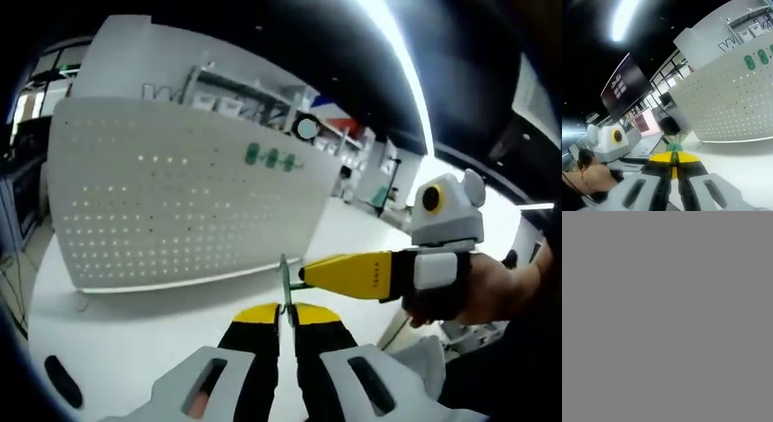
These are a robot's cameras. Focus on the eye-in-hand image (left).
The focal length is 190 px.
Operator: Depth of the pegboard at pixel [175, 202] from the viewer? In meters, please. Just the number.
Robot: 0.289
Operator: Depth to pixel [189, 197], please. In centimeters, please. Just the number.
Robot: 30.4
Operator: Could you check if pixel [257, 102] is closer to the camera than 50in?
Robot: no
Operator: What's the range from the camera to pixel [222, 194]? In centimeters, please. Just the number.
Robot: 34.5
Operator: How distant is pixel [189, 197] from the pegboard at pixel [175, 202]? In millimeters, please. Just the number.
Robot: 28
